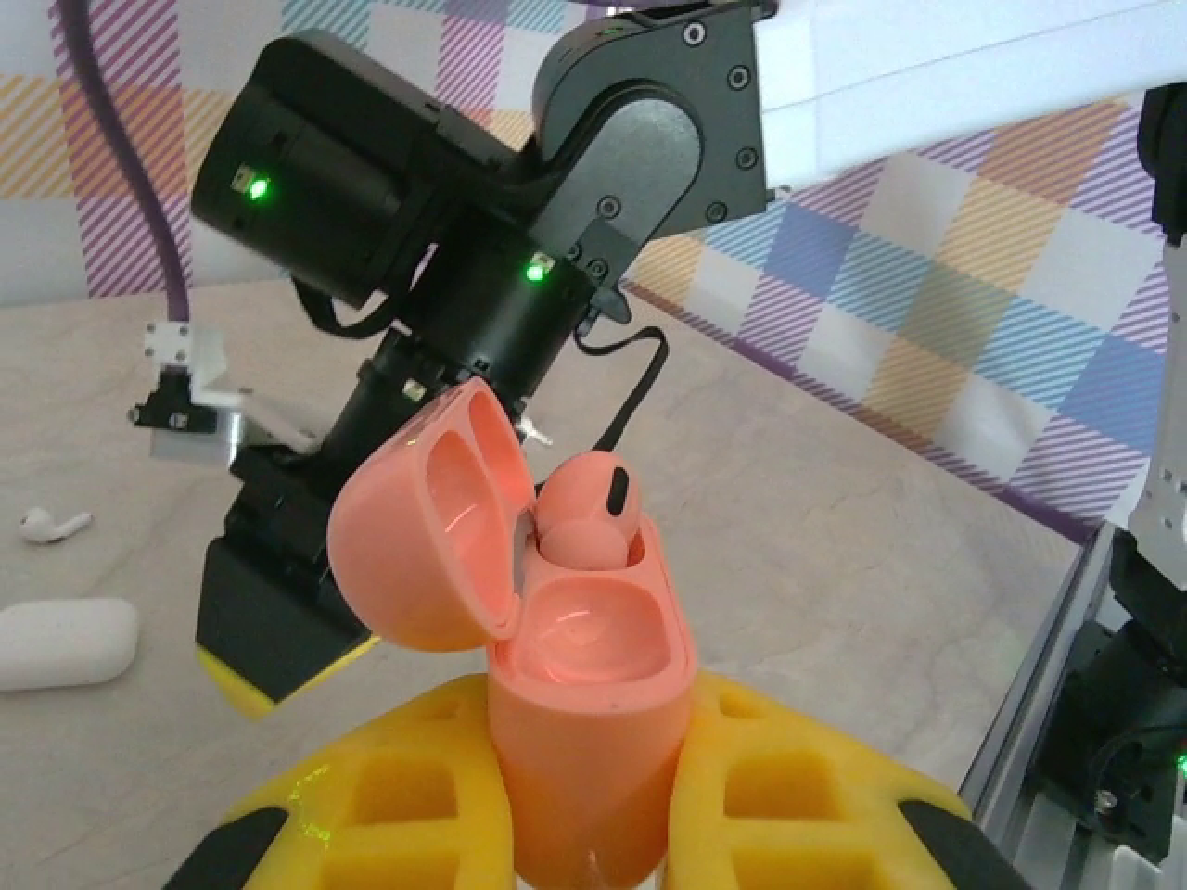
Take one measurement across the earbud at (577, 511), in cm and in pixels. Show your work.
Real size: about 1.4 cm
Edge pixels: (536, 511), (638, 511)
Size in pixels = 638 - 536 = 102 px
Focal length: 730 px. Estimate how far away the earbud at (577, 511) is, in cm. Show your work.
Distance = focal length * real size / size in pixels = 730 * 1.4 / 102 = 10.0 cm
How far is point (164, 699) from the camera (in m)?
0.331
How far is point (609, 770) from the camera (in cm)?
6.6
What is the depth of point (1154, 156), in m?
0.298
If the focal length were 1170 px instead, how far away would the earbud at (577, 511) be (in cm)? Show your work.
Distance = focal length * real size / size in pixels = 1170 * 1.4 / 102 = 16.1 cm
